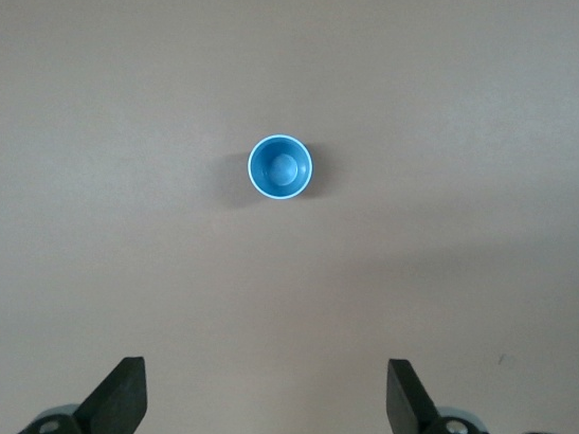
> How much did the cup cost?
The photo doesn't show what the cup cost, so I can't tell.
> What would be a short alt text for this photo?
Blue cup on a plain surface, seen from above
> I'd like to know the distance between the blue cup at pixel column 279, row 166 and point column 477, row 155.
About 11.4 inches
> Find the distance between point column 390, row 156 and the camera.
About 23.6 inches
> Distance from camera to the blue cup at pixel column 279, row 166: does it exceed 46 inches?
No
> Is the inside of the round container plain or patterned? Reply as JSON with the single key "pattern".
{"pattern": "plain"}
